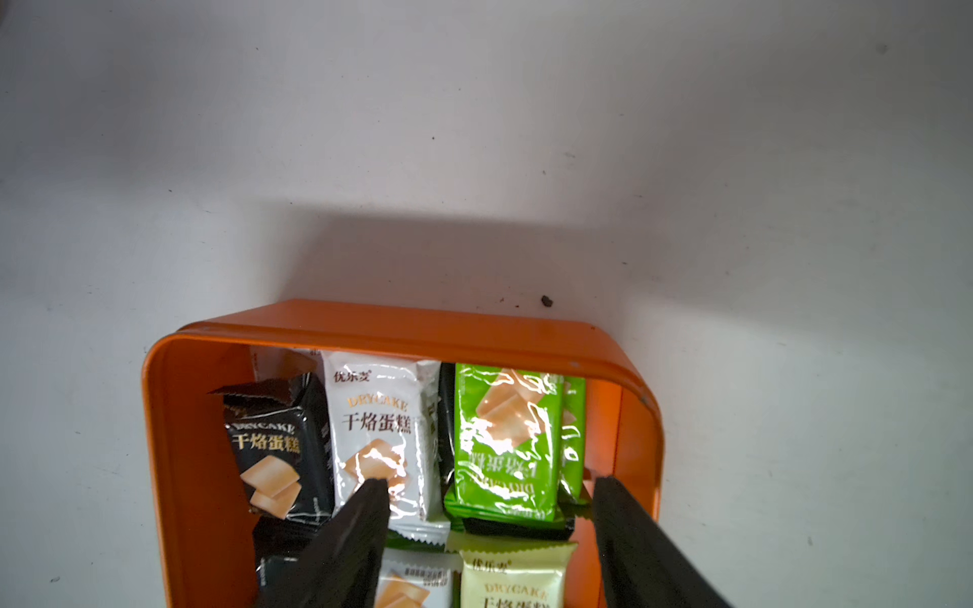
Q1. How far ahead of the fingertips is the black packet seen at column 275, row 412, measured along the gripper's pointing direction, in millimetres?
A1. 44

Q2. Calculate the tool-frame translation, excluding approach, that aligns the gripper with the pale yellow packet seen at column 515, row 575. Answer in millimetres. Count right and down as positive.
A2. [11, 72]

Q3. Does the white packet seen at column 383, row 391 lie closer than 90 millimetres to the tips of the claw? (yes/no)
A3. Yes

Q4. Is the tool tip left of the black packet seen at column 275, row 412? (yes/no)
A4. No

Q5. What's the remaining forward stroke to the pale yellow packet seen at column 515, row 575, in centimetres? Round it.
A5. 2

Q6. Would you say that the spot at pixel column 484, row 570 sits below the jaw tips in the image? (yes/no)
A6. Yes

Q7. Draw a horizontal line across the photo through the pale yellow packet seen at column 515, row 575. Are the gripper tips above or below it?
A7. Above

